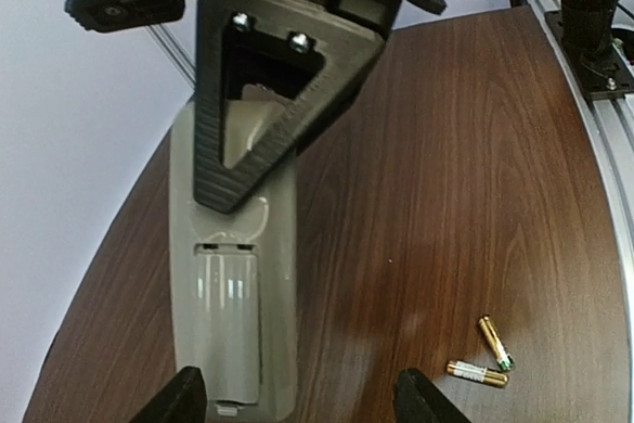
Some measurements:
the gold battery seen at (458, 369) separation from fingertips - 17.6 centimeters
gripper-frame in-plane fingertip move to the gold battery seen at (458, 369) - 10.9 centimeters right; 10.8 centimeters down
